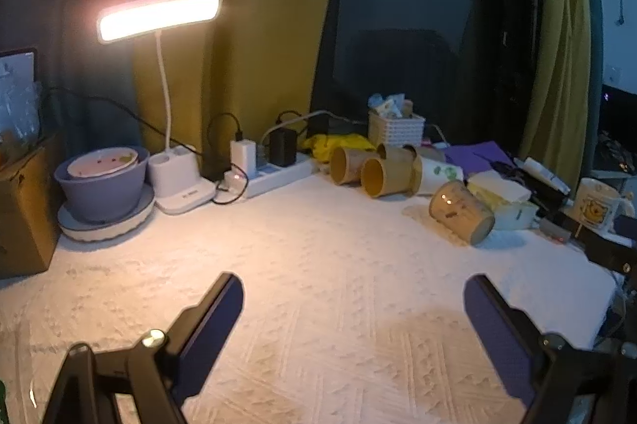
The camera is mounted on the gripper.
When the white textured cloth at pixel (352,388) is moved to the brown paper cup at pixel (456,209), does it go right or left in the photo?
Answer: right
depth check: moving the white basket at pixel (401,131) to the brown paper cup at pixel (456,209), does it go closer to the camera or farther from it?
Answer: closer
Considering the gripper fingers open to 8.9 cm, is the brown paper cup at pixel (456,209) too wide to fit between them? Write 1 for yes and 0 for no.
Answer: 0
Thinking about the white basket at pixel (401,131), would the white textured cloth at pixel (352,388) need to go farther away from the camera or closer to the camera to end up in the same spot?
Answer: farther
